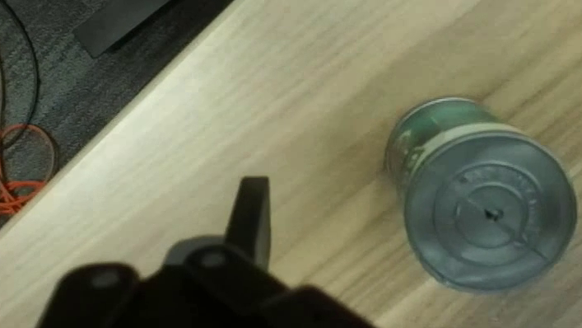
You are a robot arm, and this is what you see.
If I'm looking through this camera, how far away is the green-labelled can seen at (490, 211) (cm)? 15.8 cm
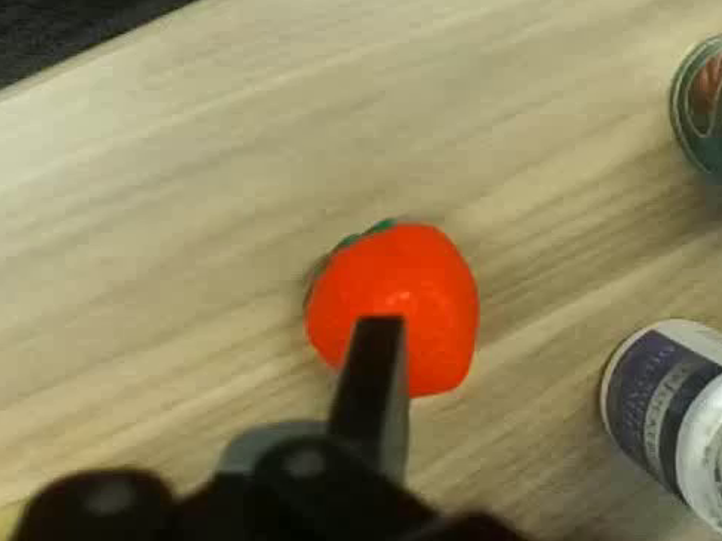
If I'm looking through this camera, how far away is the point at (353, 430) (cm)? 12.6 cm
